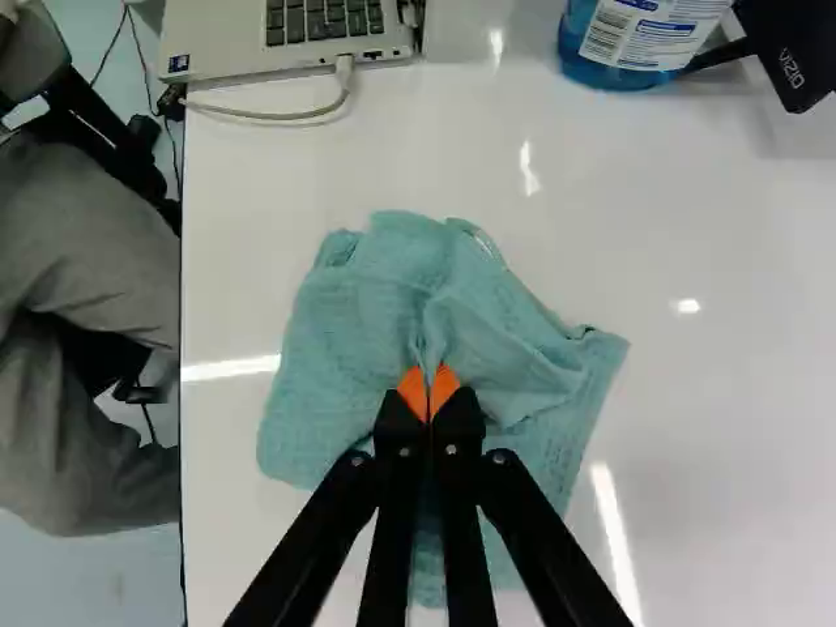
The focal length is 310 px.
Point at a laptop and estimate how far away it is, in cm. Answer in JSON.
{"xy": [217, 41], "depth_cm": 25.8}
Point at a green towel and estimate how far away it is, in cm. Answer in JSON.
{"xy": [352, 301], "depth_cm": 18.3}
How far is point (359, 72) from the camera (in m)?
0.269
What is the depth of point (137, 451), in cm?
49.0
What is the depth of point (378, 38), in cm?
26.3
